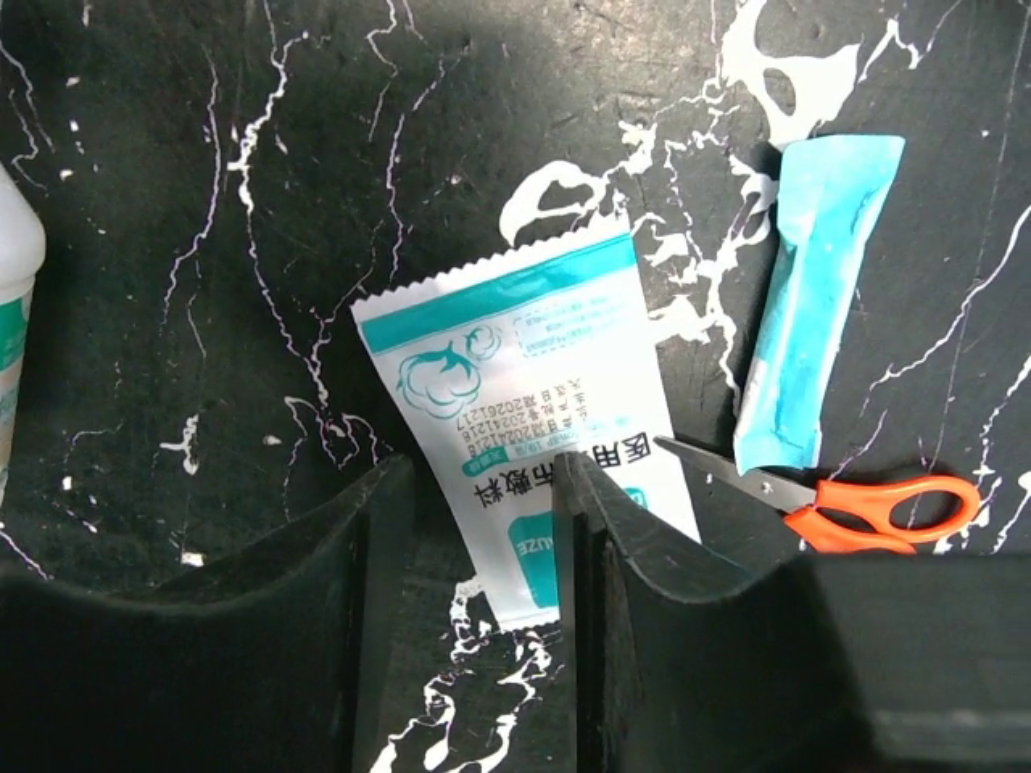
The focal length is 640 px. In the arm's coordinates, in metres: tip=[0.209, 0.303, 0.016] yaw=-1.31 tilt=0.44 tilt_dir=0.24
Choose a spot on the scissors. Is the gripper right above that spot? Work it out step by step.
Scissors: pixel (872, 503)
Spot straight below the gripper: (482, 457)
Error right in the image ≈ 0.100 m
Error up in the image ≈ -0.014 m
Image right, in the arm's axes = (cos(yaw), sin(yaw)) = (cos(-1.31), sin(-1.31)) = (0.258, -0.966)
Image up, in the arm's axes = (-sin(yaw), cos(yaw)) = (0.966, 0.258)
Move = error right · image right + error up · image up = 0.100 · (0.258, -0.966) + (-0.014) · (0.966, 0.258) = (0.012, -0.100) m
Goal = tip + move = (0.209, 0.303) + (0.012, -0.100) = (0.221, 0.203) m
Distance to move = √(0.012² + (-0.100)²) = 0.101 m
Lined up (within 0.02 m)? 0.101 ≥ 0.02, so no
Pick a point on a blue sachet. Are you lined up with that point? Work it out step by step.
Blue sachet: pixel (835, 177)
Spot straight below the gripper: (482, 457)
Error right in the image ≈ 0.070 m
Error up in the image ≈ 0.065 m
Image right, in the arm's axes = (cos(yaw), sin(yaw)) = (cos(-1.31), sin(-1.31)) = (0.258, -0.966)
Image up, in the arm's axes = (-sin(yaw), cos(yaw)) = (0.966, 0.258)
Move = error right · image right + error up · image up = 0.070 · (0.258, -0.966) + 0.065 · (0.966, 0.258) = (0.081, -0.051) m
Goal = tip + move = (0.209, 0.303) + (0.081, -0.051) = (0.290, 0.252) m
Distance to move = √(0.081² + (-0.051)²) = 0.096 m
Lined up (within 0.02 m)? 0.096 ≥ 0.02, so no
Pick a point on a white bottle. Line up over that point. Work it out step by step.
White bottle: pixel (23, 240)
Spot straight below the gripper: (482, 457)
Error right in the image ≈ -0.076 m
Error up in the image ≈ 0.057 m
Image right, in the arm's axes = (cos(yaw), sin(yaw)) = (cos(-1.31), sin(-1.31)) = (0.258, -0.966)
Image up, in the arm's axes = (-sin(yaw), cos(yaw)) = (0.966, 0.258)
Move = error right · image right + error up · image up = -0.076 · (0.258, -0.966) + 0.057 · (0.966, 0.258) = (0.035, 0.088) m
Goal = tip + move = (0.209, 0.303) + (0.035, 0.088) = (0.244, 0.391) m
Distance to move = √(0.035² + 0.088²) = 0.095 m
Lined up already (within 0.02 m)? 0.095 ≥ 0.02, so no
